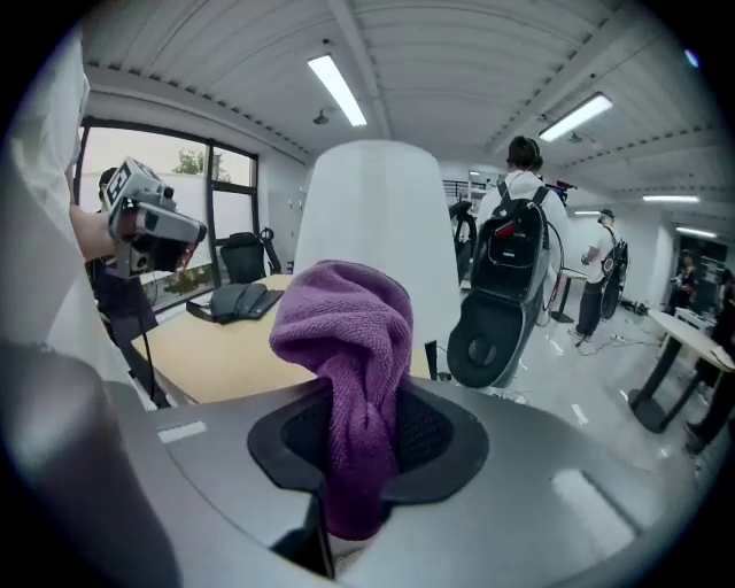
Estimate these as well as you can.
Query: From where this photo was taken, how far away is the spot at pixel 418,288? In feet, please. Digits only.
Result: 0.4
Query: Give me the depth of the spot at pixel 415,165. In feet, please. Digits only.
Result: 0.4
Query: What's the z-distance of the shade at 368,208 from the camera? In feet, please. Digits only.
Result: 0.4
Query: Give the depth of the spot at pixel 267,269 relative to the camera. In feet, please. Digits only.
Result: 6.7
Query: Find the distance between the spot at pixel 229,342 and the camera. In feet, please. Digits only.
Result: 1.4
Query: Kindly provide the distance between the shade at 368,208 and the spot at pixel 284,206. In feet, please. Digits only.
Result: 10.3
